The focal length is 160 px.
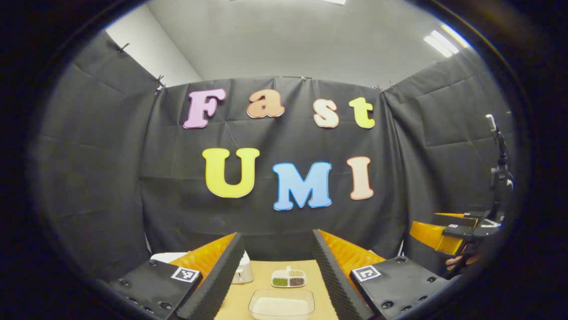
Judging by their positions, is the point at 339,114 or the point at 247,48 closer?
the point at 339,114

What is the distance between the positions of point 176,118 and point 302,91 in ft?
3.137

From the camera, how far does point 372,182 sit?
89.0cm

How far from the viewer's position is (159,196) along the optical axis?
0.810 meters

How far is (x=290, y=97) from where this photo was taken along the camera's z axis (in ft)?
3.420

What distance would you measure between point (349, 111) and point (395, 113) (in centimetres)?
35.6

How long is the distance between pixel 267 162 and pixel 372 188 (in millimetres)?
677

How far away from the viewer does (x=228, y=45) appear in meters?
1.816

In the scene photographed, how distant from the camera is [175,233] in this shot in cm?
77.8

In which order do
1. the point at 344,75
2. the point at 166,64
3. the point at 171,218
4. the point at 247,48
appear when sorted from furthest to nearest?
the point at 344,75, the point at 247,48, the point at 166,64, the point at 171,218

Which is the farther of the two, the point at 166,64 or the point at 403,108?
the point at 166,64

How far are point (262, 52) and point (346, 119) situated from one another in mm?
2196

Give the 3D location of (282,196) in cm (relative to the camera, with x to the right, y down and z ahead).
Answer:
(-0.5, 24.3, 92.3)

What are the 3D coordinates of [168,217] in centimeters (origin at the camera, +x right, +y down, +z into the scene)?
(-75.1, 42.6, 79.4)

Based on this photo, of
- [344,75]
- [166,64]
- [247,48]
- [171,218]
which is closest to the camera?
[171,218]

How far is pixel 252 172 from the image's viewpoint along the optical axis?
3.052ft

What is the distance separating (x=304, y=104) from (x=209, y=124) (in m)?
0.660

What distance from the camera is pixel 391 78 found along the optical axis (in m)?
2.272

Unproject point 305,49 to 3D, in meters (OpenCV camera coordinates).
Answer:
(0.386, -2.109, 2.094)

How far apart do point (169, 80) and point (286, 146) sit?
6.911 feet

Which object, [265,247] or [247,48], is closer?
[265,247]

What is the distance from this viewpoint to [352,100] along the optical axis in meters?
1.052

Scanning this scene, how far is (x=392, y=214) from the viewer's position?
2.512ft
